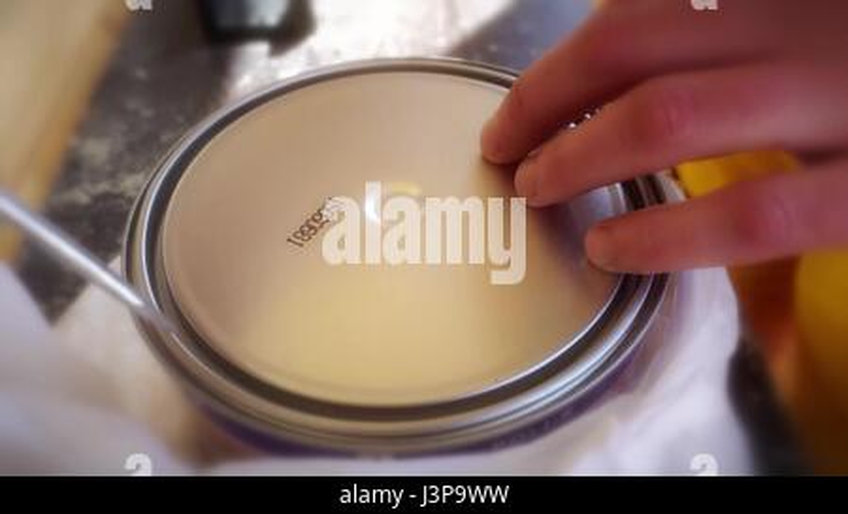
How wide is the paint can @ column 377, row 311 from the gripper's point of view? 146 millimeters
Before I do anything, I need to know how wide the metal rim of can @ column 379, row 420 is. 134 millimeters
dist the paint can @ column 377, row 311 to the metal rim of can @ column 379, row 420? 31 millimeters
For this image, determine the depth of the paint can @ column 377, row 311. 362 millimeters
